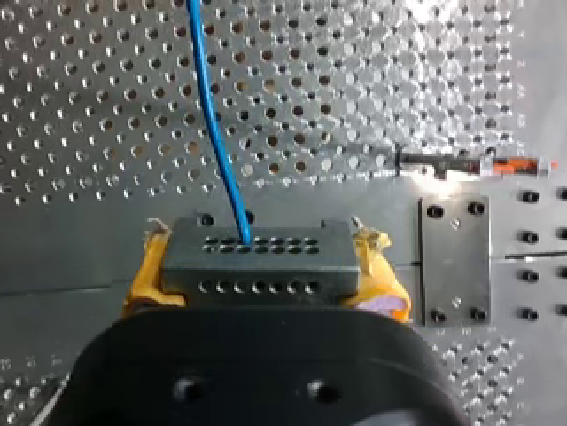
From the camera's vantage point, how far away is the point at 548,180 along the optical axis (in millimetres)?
429

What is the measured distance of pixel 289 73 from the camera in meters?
0.401

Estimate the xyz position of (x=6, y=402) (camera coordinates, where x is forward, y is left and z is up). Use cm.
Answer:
(42.8, 22.8, -15.5)

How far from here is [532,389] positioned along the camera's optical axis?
45.3 centimetres

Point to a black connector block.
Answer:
[254,258]

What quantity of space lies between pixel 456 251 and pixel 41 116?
33.4 cm

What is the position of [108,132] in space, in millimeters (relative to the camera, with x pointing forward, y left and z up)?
(399, 131, 61)

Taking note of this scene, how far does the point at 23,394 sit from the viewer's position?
1.406 feet

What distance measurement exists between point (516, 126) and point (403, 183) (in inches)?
3.78

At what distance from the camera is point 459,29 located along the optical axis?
0.404 metres

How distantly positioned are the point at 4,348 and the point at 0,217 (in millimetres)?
108

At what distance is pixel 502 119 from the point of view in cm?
42.0

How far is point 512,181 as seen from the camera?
1.402ft

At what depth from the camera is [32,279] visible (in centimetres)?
41.7

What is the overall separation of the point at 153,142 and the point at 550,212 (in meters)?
0.314

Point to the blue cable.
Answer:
(209, 114)
